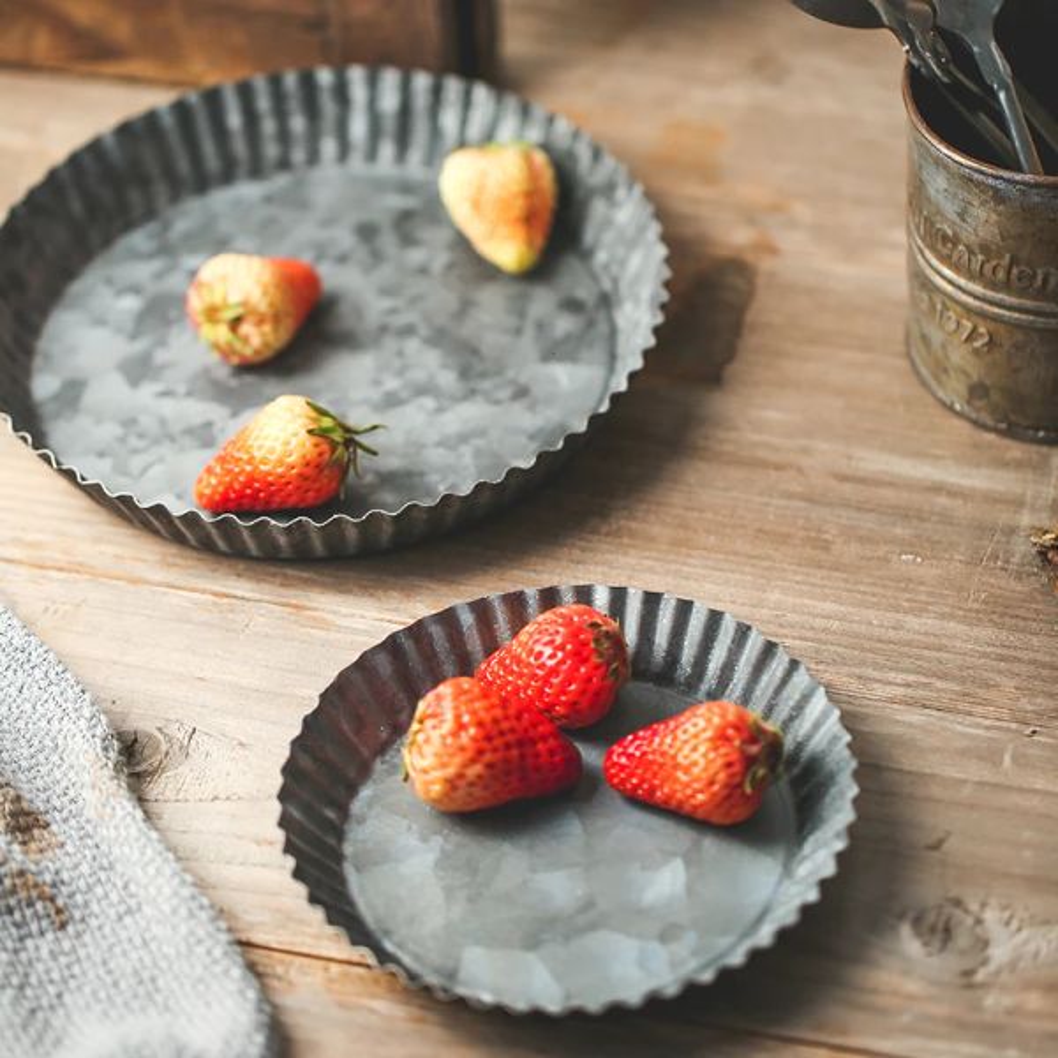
From the image, the width of the metal tray near (575, 850) is estimated at one hundred forty-nine millimetres.
Along the camera's viewing axis, the utensil handle near (1009, 104) is seven hundred sixteen millimetres out.
At full length, the strawberry with green stem near (283, 459) measures close to fifty-seven millimetres.
Measured end to end, the rusty metal container is approximately one hundred ten millimetres.
The width across the strawberry with green stem near (283, 459) works out to thirty-one millimetres.
The z-distance from the camera to the strawberry with green stem near (283, 459) is seven hundred forty millimetres.
